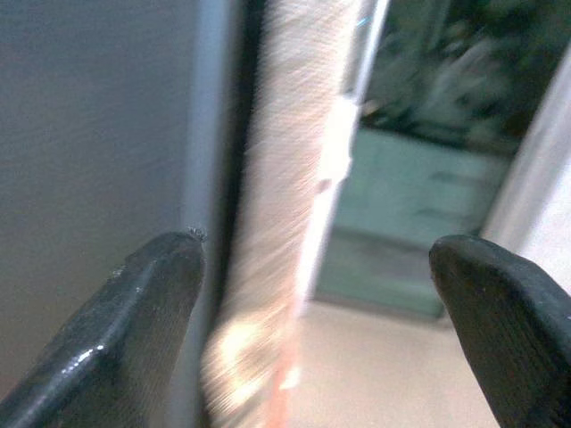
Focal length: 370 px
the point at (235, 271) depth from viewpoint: 0.149 m
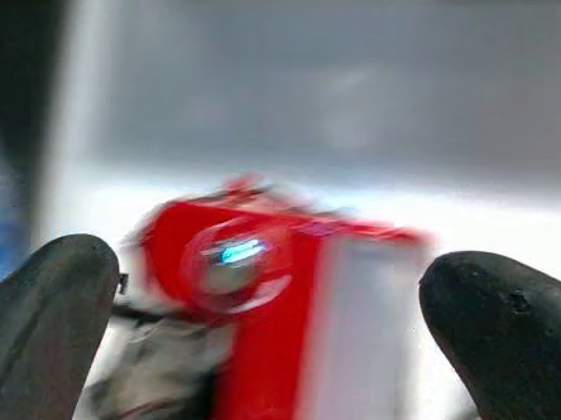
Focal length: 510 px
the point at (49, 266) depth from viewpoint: 0.075 m
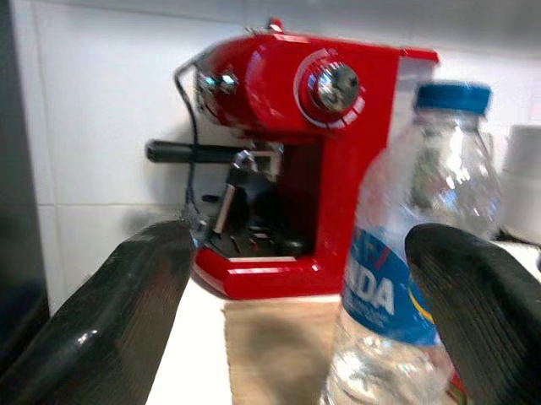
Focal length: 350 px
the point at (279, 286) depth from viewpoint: 0.372 m
